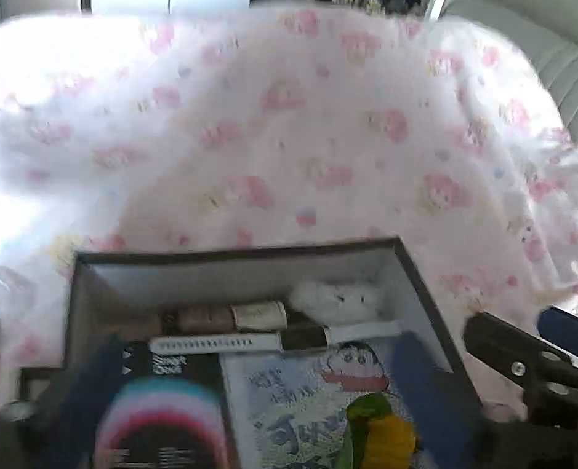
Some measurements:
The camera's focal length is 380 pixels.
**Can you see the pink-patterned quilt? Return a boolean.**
True

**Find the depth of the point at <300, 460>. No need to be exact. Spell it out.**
Two hundred sixty-two millimetres.

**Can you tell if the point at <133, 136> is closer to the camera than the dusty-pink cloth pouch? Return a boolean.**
No dusty-pink cloth pouch in view.

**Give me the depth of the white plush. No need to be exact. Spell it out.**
Three hundred forty-eight millimetres.

